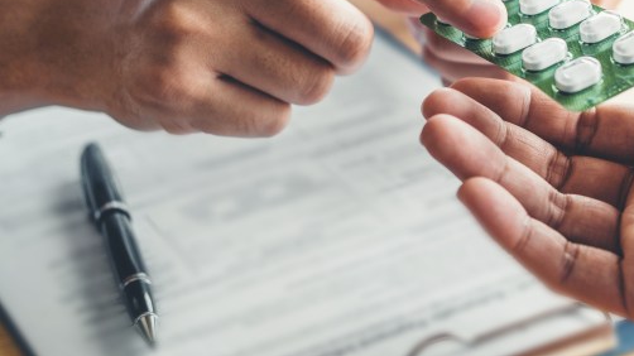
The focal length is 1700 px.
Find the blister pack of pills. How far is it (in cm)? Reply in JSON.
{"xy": [565, 43], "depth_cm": 65.1}
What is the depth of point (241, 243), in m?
0.674
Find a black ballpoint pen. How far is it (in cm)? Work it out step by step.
Position in the image: (119, 239)
Edge pixels: (89, 145), (152, 345)
Span in the image = √((152 − 89)² + (345 − 145)²) = 210 px
True span ≈ 8.1 cm
Depth = focal length × true span / span in the image = 1700 × 8.1 / 210 = 65.6 cm
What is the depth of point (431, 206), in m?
0.691
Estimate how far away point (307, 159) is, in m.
0.726
